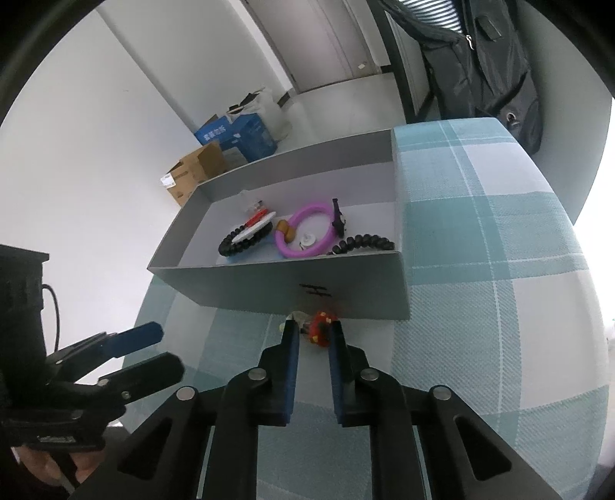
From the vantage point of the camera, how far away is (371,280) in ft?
0.304

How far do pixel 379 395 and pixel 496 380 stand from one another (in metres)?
0.073

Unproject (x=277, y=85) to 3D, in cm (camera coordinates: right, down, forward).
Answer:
(-35.8, -175.3, 178.9)

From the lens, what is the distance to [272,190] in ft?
0.620

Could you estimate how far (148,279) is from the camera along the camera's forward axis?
2.825 ft

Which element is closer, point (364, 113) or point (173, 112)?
point (173, 112)

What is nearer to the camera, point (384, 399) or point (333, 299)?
point (384, 399)

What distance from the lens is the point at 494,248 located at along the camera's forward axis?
11.8cm

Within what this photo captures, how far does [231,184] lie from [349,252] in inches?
4.69

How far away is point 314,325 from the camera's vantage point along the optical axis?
0.412ft

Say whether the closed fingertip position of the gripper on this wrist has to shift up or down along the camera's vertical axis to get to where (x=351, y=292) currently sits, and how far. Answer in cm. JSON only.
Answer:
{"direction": "up", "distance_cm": 2.5}

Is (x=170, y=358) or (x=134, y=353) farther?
(x=134, y=353)

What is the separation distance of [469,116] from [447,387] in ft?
1.246

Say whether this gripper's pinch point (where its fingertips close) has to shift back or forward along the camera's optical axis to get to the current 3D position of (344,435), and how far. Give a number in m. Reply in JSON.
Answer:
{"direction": "back", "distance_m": 0.030}

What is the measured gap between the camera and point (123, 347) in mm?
138

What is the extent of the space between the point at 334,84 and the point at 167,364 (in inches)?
96.66

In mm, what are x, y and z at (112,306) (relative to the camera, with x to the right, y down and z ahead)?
(-824, 162, 696)

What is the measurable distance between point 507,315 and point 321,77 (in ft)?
8.274

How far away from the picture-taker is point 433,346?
0.353 ft

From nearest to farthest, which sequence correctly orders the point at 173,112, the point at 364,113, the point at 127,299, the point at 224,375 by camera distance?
the point at 224,375 < the point at 127,299 < the point at 173,112 < the point at 364,113

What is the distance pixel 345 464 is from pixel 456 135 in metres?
0.287

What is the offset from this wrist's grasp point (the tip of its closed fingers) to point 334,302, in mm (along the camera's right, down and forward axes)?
(9, -18, -10)

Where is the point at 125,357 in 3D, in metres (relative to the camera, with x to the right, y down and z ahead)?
(-0.232, 0.111, 0.206)

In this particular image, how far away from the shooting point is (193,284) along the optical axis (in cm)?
14.7

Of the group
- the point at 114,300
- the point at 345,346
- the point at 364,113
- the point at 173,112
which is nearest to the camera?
the point at 345,346

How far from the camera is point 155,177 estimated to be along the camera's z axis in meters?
0.858

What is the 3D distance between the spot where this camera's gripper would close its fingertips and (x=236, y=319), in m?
0.074
